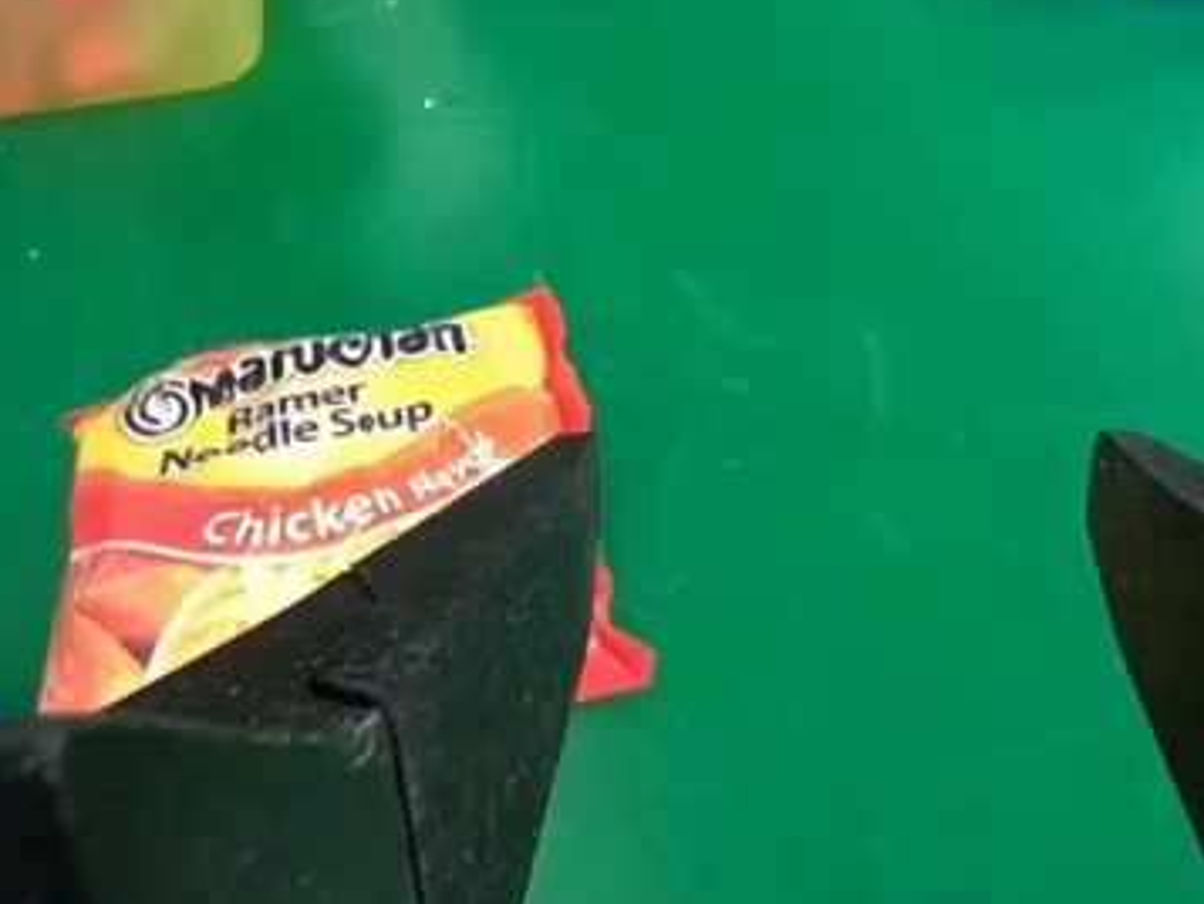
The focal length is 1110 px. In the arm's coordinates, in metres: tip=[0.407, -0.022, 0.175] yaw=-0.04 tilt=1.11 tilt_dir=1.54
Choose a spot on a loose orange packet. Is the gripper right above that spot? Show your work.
Loose orange packet: at (305, 497)
Going straight down, the gripper lands: below the image
Error right in the image ≈ -0.122 m
Error up in the image ≈ 0.083 m
Image right, in the arm's axes = (cos(yaw), sin(yaw)) = (cos(-0.04), sin(-0.04)) = (0.999, -0.040)
Image up, in the arm's axes = (-sin(yaw), cos(yaw)) = (0.040, 0.999)
Move = error right * image right + error up * image up = -0.122 * (0.999, -0.040) + 0.083 * (0.040, 0.999) = (-0.119, 0.088) m
Target = tip + move = (0.407, -0.022) + (-0.119, 0.088) = (0.288, 0.066) m
Distance to move = sqrt((-0.119)^2 + 0.088^2) = 0.148 m
Lined up (within 0.02 m)? 0.148 >= 0.02, so no
